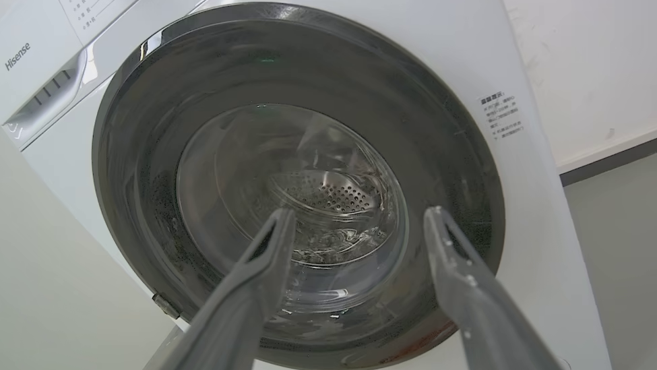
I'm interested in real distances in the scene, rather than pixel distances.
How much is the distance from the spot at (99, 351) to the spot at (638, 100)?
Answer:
~1.915 m
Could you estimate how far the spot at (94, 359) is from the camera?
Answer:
~1.245 m
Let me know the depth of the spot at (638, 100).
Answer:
~0.795 m
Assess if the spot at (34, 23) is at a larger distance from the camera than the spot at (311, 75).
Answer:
yes
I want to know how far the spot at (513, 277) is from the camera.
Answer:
~0.401 m
